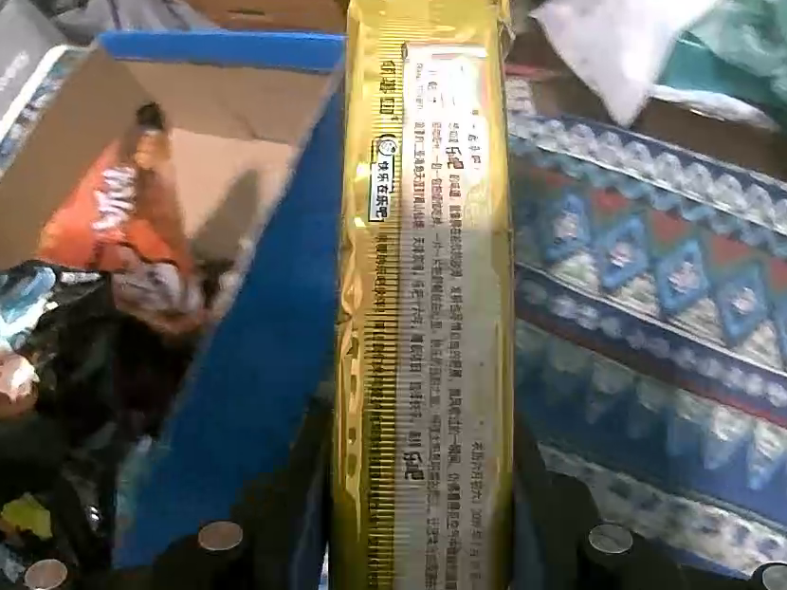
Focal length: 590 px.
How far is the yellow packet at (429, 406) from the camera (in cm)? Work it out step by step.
Actual span ~ 2.9 cm
Endpoints: (337, 403), (511, 410)
Span in pixels = sqrt((511 - 337)**2 + (410 - 403)**2) = 174 px
Depth = focal length * actual span / span in pixels = 590 * 2.9 / 174 = 9.8 cm
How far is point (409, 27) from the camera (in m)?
0.114
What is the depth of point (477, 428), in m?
0.094
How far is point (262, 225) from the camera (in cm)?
22.9
